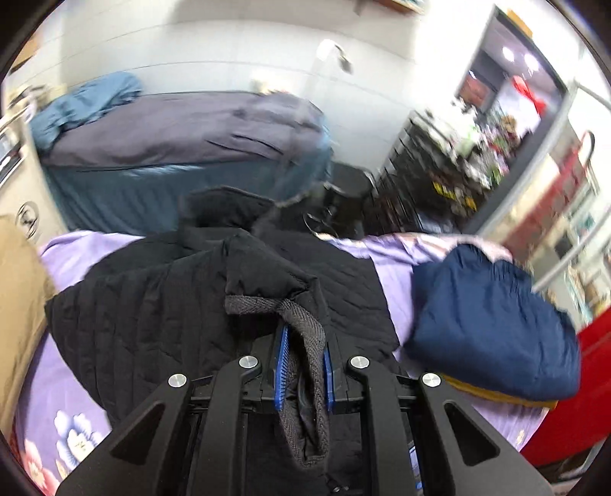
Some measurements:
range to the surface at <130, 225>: 90.5 cm
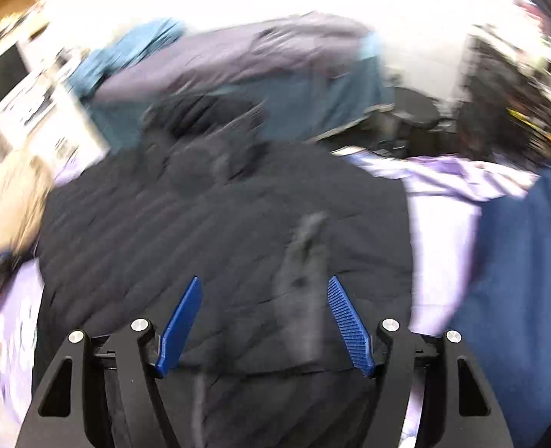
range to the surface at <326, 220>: 25.9 cm
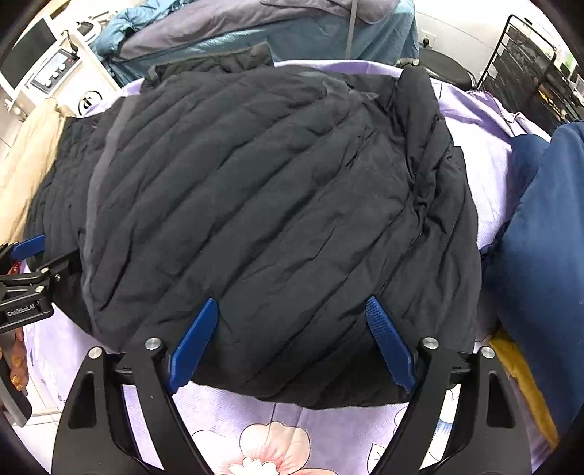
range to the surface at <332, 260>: 11.0 cm
